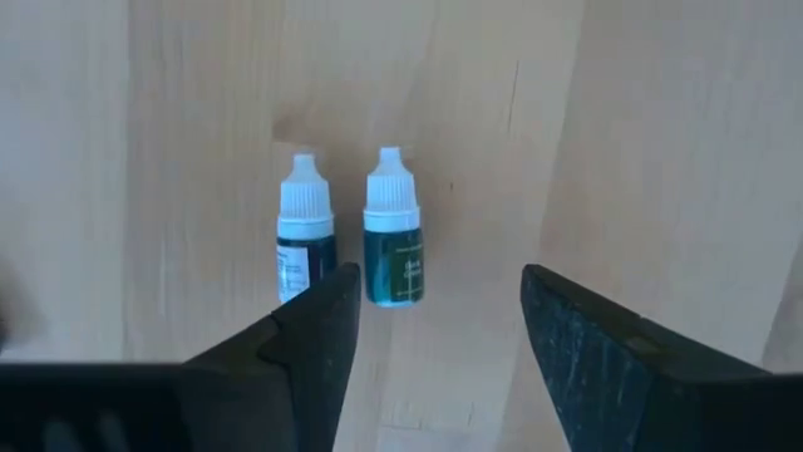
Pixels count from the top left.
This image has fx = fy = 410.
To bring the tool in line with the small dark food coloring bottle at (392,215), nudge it left.
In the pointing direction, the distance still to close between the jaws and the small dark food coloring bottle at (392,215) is 21 millimetres.
